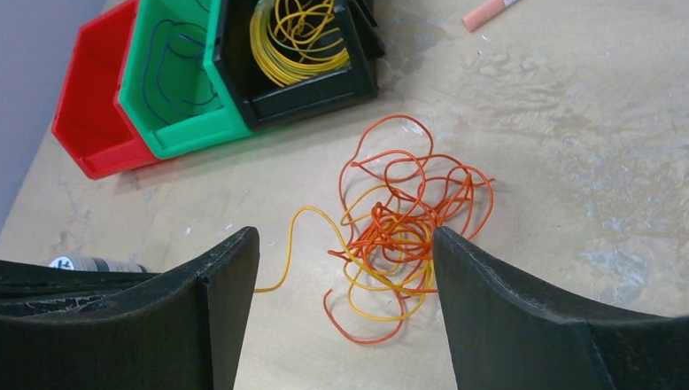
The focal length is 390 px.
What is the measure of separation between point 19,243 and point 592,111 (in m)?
0.704

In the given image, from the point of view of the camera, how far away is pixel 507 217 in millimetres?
242

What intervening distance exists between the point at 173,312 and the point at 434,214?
211 mm

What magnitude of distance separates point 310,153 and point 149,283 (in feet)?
0.819

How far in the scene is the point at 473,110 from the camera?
0.274m

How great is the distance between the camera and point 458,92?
0.932 ft

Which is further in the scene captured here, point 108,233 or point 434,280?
point 108,233

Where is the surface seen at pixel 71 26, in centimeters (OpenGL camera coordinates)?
(-46.6, 28.8, -65.5)

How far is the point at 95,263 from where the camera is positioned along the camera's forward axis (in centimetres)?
35.1

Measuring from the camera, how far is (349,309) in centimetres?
27.6

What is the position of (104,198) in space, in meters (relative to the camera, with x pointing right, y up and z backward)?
(-0.295, -0.004, -0.473)

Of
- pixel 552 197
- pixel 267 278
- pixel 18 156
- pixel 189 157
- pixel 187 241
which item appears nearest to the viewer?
pixel 552 197

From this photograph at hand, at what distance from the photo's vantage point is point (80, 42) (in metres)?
0.452

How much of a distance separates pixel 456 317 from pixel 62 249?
1.773ft

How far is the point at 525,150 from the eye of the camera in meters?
0.249

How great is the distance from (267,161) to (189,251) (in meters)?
0.118

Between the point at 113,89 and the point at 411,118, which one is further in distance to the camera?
the point at 113,89

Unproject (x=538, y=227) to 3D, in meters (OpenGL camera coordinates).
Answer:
(0.119, -0.020, -0.232)

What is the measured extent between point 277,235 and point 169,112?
0.185m

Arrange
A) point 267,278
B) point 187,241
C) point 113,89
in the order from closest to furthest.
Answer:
point 267,278 → point 187,241 → point 113,89

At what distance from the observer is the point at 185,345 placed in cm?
8.4

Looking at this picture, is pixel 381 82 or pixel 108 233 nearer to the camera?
pixel 381 82

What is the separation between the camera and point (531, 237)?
0.232 metres
